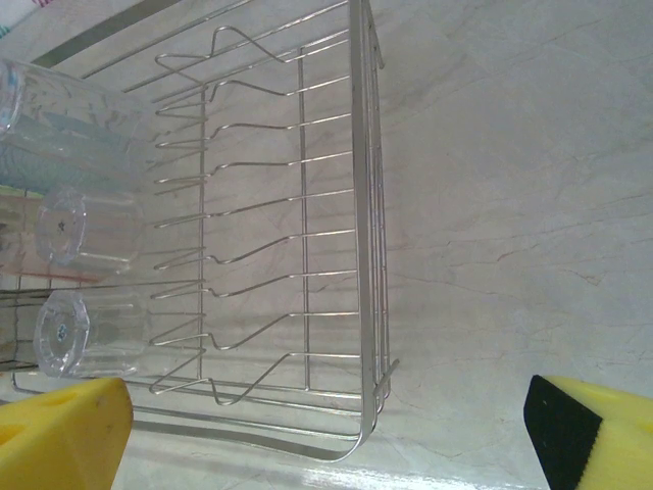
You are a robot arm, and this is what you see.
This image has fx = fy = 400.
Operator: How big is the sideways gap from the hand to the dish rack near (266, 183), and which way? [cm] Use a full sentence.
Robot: The left/right displacement of the dish rack relative to the tool tip is 5.3 cm left.
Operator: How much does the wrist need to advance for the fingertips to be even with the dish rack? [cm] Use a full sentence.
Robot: The along-axis distance from the fingertips to the dish rack works out to 28.5 cm.
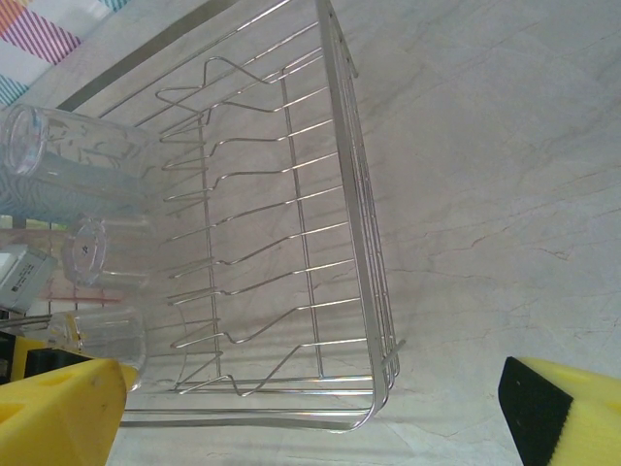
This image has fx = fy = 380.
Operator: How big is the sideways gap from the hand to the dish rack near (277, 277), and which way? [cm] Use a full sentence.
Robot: The left/right displacement of the dish rack relative to the tool tip is 3.0 cm left.
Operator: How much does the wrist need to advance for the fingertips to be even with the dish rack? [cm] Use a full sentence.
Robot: The along-axis distance from the fingertips to the dish rack works out to 24.0 cm.
